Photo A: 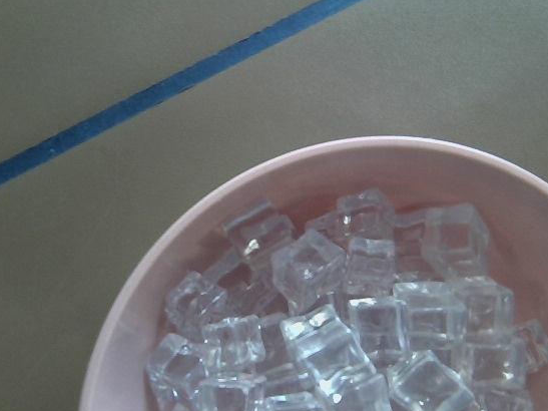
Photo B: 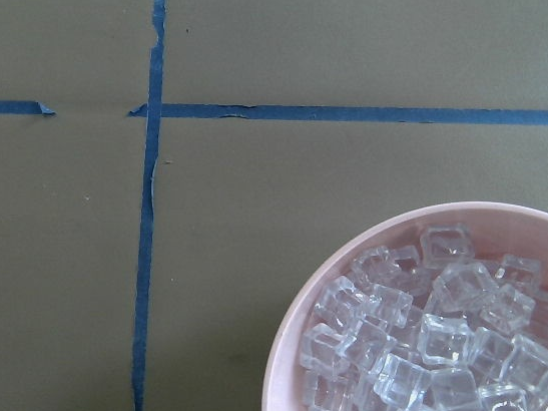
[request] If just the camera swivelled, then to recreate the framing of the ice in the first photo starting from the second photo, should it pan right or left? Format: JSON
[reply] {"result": "right"}
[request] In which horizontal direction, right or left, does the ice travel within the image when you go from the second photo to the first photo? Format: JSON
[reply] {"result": "left"}
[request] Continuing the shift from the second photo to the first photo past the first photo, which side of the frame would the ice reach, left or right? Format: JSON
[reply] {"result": "left"}
